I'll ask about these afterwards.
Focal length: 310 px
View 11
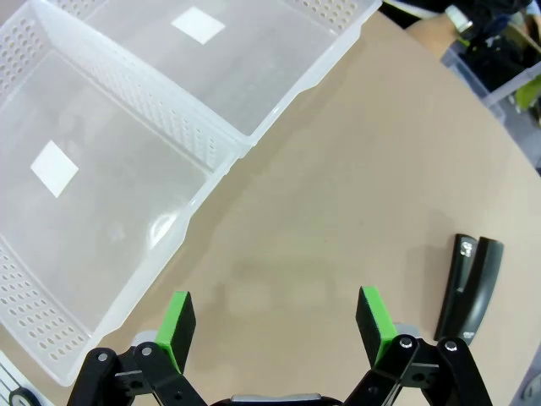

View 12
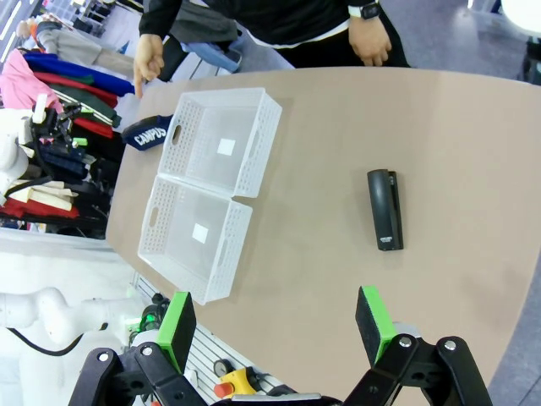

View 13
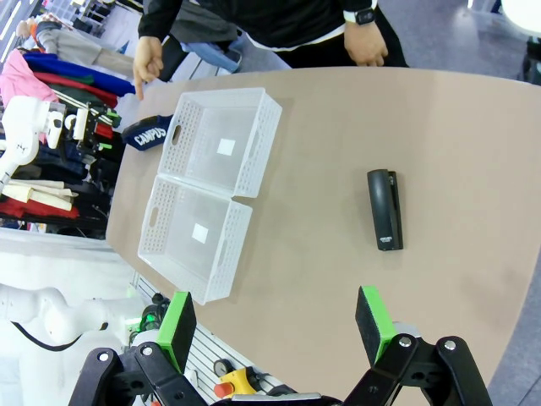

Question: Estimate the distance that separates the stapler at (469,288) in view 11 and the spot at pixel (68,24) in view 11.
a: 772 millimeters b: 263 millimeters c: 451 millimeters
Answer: c

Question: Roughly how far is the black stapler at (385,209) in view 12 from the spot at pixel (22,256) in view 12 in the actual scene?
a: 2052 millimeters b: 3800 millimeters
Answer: a

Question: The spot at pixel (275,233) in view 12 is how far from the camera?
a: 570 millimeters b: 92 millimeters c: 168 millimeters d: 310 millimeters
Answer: a

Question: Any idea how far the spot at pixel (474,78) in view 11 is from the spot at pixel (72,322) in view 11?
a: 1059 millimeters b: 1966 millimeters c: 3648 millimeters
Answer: b

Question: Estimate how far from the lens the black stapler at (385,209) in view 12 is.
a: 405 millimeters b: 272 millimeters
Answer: a

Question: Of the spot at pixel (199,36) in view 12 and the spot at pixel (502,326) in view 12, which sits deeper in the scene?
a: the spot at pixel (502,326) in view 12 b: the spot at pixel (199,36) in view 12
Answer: b

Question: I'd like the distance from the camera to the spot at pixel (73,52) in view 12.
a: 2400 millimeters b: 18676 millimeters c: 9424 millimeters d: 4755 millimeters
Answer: a

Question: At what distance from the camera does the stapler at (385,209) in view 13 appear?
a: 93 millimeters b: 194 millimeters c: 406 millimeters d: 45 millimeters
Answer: c

